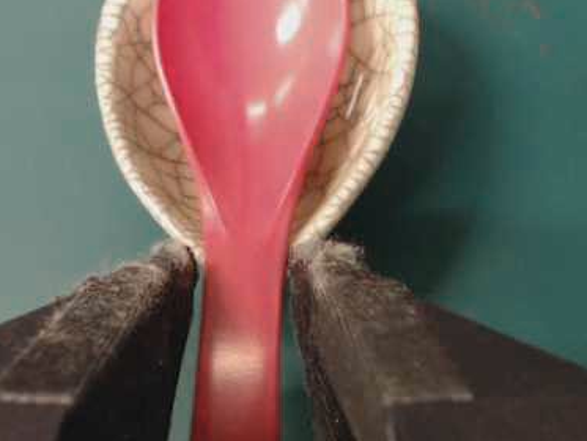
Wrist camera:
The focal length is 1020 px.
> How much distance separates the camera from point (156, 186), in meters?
approx. 0.197 meters
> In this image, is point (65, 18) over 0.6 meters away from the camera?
nope
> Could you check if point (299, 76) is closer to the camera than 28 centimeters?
yep
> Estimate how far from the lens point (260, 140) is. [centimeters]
approx. 19.9 centimeters
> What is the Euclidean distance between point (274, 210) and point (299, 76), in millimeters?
approx. 32 millimeters
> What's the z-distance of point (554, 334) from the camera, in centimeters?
approx. 19.5 centimeters
